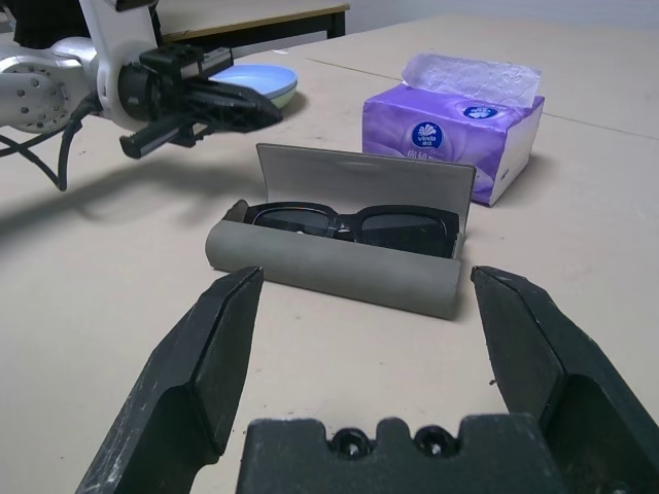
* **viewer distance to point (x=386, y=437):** 61 mm.
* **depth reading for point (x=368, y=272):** 226 mm.
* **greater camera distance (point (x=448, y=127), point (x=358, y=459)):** Point (x=448, y=127).
